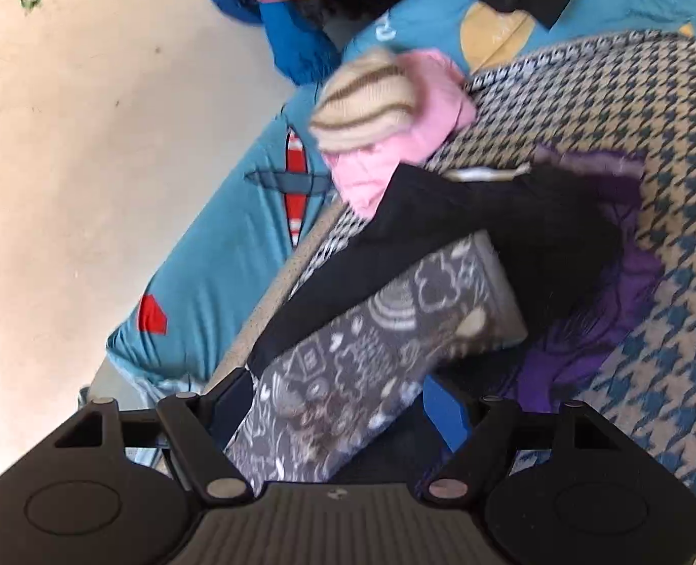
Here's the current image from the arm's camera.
[request] What depth does the camera see point x=325, y=417 at, in metres? Round it. Just the number.
[reply] 0.22
[request] i need the depth for point x=172, y=309
Answer in metres. Round it. Just the number.
[reply] 0.52
[request] I'd like the distance from the camera to point x=450, y=501. Answer in metres. Round it. Just the number.
[reply] 0.05
[request] Guess how far point x=26, y=336 is from the lens. Answer in metres. Round it. Just the number.
[reply] 0.47
[request] what depth is point x=204, y=117 at
Answer in metres. Round it. Just the number.
[reply] 0.60
[request] Pick the farther one: point x=202, y=180 or point x=303, y=372.
[reply] point x=202, y=180
